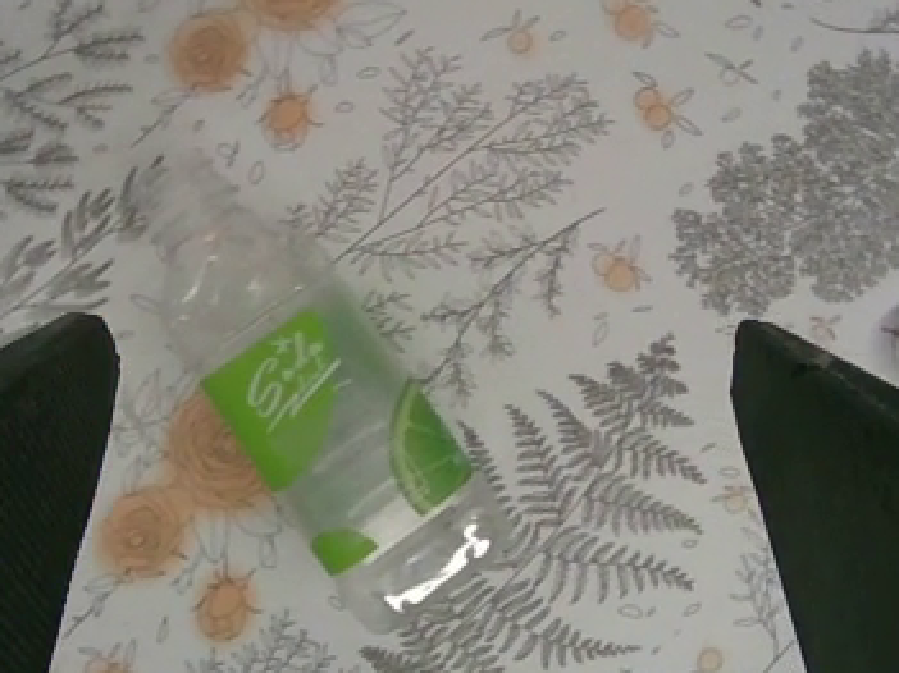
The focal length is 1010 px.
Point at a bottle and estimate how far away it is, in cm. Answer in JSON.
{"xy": [359, 464], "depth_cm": 30.0}
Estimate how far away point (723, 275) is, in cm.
36.9
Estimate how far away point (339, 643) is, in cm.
35.1
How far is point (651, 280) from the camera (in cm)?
36.8
